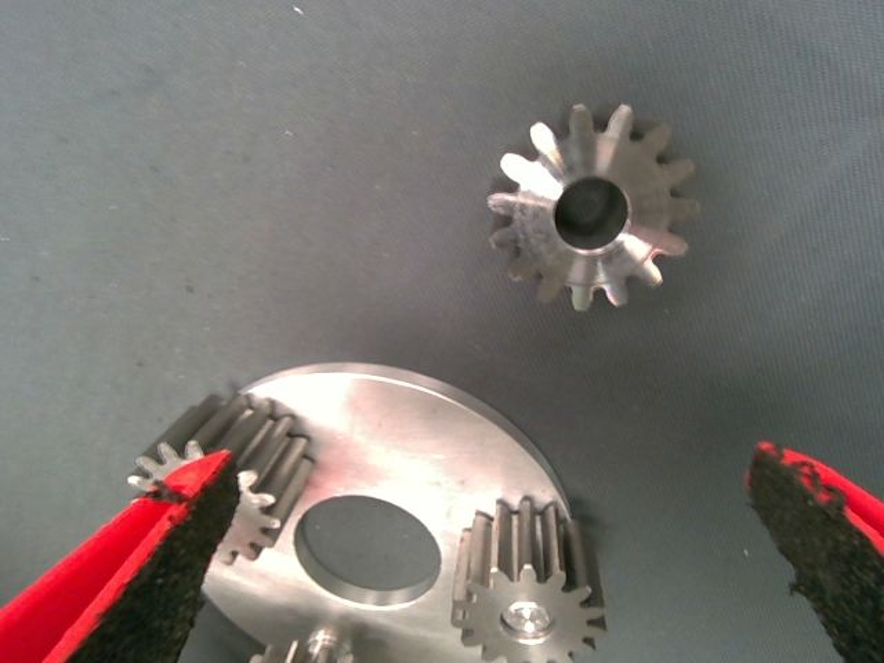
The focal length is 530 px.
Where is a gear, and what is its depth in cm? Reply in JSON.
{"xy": [594, 207], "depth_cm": 11.3}
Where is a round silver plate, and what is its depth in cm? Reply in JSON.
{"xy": [401, 438], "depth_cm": 15.0}
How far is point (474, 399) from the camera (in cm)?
15.0
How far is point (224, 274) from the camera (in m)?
0.145
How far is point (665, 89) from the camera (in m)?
0.116
